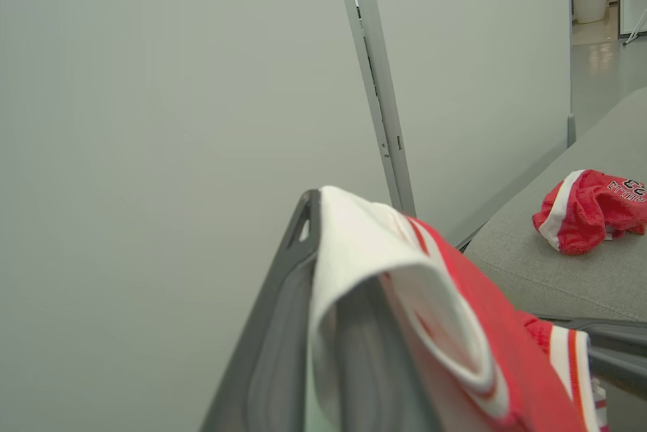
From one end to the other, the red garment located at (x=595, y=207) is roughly 18.7 cm.
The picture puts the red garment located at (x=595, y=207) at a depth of 44.9 cm.
